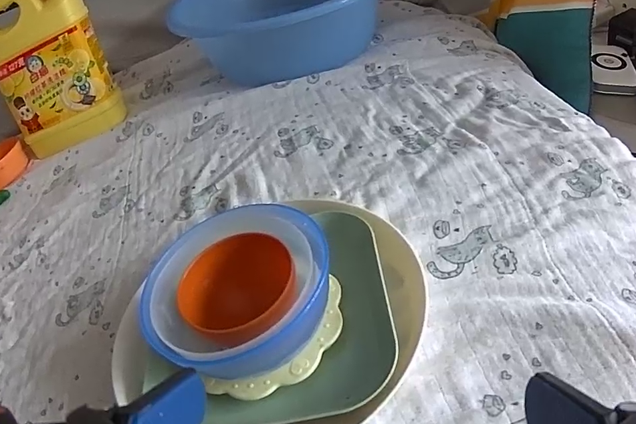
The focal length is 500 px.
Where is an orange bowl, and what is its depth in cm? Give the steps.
Pixel: (237, 291)
Opposite edges: (193, 330), (285, 244)
Apparent span = √((285 − 193)² + (330 − 244)²) = 126 px
Real span ≈ 6.6 cm
Depth = focal length × real span ÷ apparent span = 500 × 6.6 ÷ 126 = 26.2 cm
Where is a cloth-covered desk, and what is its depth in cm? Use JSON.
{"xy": [512, 188], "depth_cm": 33.5}
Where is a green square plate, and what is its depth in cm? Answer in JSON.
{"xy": [364, 349], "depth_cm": 24.5}
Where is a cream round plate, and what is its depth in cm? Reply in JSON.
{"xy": [407, 309], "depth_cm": 25.1}
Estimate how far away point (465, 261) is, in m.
0.287
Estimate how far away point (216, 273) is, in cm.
26.9
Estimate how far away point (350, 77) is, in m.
0.504
